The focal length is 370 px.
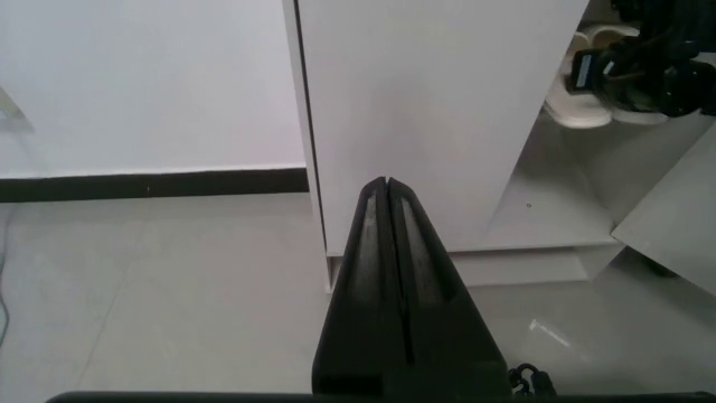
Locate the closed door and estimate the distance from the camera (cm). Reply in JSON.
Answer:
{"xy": [425, 112], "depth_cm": 33.6}

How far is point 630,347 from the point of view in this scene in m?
0.579

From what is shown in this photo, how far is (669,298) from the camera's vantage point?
0.631m

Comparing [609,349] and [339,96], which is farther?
[609,349]

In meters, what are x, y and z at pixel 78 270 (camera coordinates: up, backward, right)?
(-0.118, -0.645, -0.493)

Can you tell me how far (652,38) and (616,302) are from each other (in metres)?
0.489

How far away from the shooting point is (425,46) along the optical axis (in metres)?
0.289

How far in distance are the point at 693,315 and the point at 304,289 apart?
0.662 metres

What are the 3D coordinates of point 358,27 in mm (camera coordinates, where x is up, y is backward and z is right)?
(133, -274, 2)

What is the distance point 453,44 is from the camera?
0.289 m

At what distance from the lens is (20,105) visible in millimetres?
582

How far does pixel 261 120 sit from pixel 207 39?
14.7 cm

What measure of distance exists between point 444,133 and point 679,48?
7.43 inches

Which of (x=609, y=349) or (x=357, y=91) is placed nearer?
(x=357, y=91)

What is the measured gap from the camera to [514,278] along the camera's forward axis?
63.6 cm

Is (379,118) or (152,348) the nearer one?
(379,118)

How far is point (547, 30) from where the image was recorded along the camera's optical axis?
0.285m

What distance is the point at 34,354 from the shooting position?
56.2 cm
